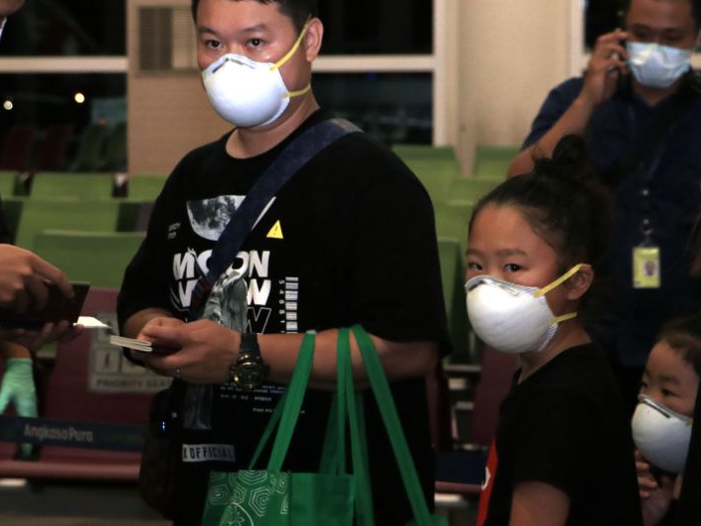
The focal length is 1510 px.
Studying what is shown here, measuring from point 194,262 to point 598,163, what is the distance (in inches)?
77.3

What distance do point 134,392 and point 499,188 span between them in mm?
2706

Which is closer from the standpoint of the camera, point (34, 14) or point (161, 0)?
point (161, 0)

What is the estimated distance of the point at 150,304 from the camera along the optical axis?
2.76 metres

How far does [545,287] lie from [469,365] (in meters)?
3.15

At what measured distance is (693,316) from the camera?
3.03 meters

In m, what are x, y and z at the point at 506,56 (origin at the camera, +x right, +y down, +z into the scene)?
(1.49, -1.97, 14.43)

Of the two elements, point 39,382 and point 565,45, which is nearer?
point 39,382

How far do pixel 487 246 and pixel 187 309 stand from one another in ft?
1.73

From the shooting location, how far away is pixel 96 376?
505 centimetres

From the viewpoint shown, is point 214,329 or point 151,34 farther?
point 151,34

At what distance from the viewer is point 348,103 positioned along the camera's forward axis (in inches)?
603

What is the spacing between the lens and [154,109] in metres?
10.7

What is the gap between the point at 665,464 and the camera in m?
2.95

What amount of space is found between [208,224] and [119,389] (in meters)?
2.62

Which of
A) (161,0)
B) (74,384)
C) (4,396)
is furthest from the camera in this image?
(161,0)

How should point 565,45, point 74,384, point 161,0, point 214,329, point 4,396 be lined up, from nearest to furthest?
point 214,329 → point 4,396 → point 74,384 → point 161,0 → point 565,45

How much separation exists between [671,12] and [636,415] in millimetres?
1699

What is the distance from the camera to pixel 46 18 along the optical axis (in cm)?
1546

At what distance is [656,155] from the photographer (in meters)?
4.15

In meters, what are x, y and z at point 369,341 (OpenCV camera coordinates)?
(0.03, 0.13, 2.41)

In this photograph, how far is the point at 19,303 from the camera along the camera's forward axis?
7.30 feet

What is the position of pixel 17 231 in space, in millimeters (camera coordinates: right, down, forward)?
(-1677, -160, 7546)
